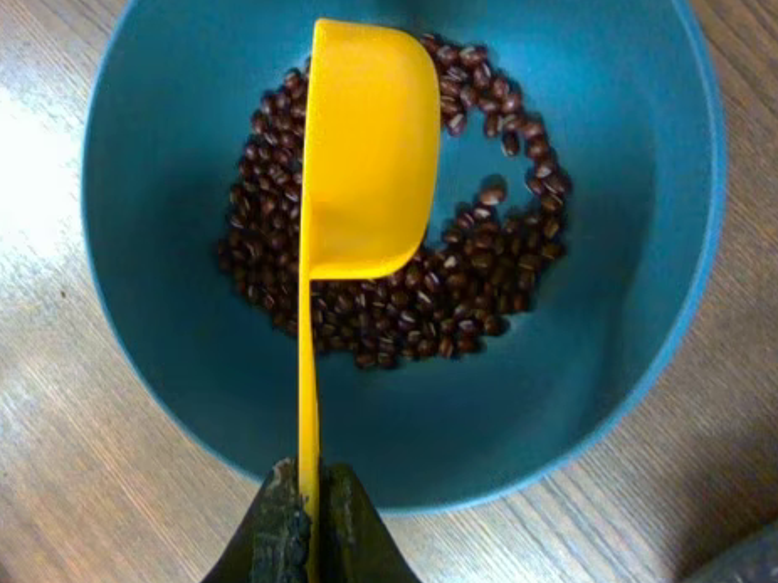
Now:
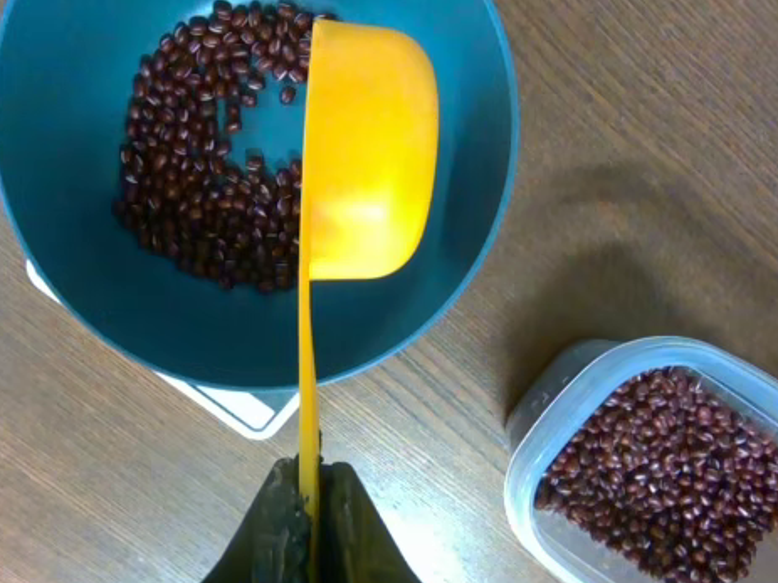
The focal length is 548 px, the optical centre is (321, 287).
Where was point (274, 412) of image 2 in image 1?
hidden
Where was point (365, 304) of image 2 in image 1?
[480, 408]
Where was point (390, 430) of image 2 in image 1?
[507, 556]
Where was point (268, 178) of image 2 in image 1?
hidden
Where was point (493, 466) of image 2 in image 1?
out of view
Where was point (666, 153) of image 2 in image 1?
out of view
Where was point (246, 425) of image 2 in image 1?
hidden
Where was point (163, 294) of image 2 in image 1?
[245, 353]
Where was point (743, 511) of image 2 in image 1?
out of view
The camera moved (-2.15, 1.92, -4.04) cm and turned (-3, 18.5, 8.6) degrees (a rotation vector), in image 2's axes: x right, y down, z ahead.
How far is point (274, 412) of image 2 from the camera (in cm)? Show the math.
In image 1: hidden, so can't triangulate
Depth by eye ≈ 28.3 cm
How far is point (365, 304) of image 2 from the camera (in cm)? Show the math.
In image 1: (480, 408)
Lens distortion: small
Corrected for the turn = (480, 408) rotated by (3, -18.5, -8.6) degrees = (312, 363)
Shift in y = 363 - 304 = 59 px
Pixels from centre = 363 - 287 = 76 px
Depth = (focal length · move down - pixels from centre · move ahead) / shift = (548 · 1.92 - 76 · (-4.04)) / 59 = (1052.16 - (-307.04)) / 59 = 1359.2 / 59 = 23.0 cm
